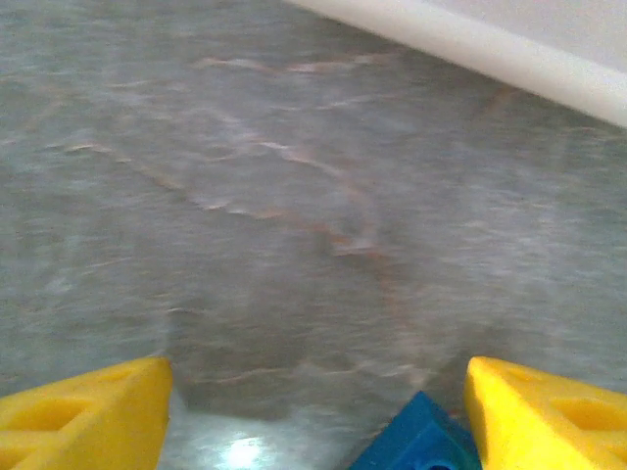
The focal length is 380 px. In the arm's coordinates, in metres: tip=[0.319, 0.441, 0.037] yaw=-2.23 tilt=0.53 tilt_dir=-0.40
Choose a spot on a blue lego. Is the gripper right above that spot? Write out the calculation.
Blue lego: at (416, 443)
Spot straight below the gripper: (326, 359)
Gap right in the picture ≈ 0.023 m
Gap up in the picture ≈ -0.015 m
Picture right, in the arm's axes = (cos(yaw), sin(yaw)) = (cos(-2.23), sin(-2.23)) = (-0.612, -0.790)
Picture up, in the arm's axes = (-sin(yaw), cos(yaw)) = (0.790, -0.612)
Move = gap right × picture right + gap up × picture up = 0.023 × (-0.612, -0.790) + (-0.015) × (0.790, -0.612) = (-0.026, -0.009) m
New position = tip + move = (0.319, 0.441) + (-0.026, -0.009) = (0.293, 0.432) m
Distance to move = √((-0.026)² + (-0.009)²) = 0.028 m
Lined up (within 0.02 m)? 0.028 ≥ 0.02, so no
